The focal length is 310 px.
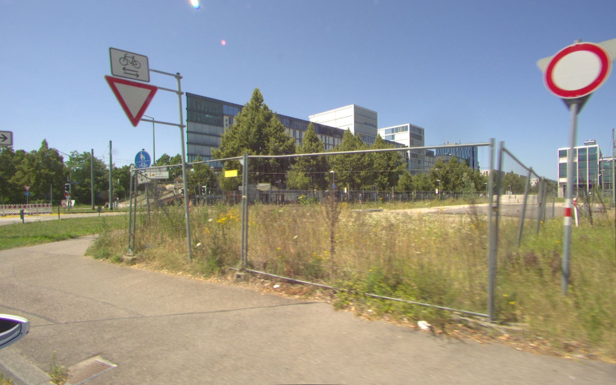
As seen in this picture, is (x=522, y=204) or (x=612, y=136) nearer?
(x=522, y=204)

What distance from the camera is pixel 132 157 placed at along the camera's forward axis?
991 cm

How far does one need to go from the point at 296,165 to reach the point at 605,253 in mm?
43136

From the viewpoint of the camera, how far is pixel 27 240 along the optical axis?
11.6m

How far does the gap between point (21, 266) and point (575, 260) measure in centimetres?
1033

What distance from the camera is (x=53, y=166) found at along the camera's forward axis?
192 feet

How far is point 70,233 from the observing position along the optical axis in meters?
13.5

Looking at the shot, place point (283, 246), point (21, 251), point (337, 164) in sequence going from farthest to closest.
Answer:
point (337, 164) > point (21, 251) > point (283, 246)

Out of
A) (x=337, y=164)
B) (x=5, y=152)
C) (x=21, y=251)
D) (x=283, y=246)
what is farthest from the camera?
(x=5, y=152)

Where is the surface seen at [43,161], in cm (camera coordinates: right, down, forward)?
(-4765, -637, 5672)

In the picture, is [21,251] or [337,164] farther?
[337,164]

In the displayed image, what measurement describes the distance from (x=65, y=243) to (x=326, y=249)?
10.3 m

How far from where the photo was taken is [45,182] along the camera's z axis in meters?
56.7

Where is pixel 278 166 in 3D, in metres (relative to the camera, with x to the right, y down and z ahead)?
(-3.70, -3.81, 38.74)

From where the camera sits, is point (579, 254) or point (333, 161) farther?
point (333, 161)

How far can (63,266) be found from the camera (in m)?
6.70

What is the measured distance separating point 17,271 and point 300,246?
595 centimetres

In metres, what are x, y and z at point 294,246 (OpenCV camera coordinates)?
(-0.23, 0.75, 5.08)

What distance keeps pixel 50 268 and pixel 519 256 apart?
874 cm

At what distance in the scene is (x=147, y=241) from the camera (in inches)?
288

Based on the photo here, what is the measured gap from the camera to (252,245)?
5.49m

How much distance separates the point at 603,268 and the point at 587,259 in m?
0.77

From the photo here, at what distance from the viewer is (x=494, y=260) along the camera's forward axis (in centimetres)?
508
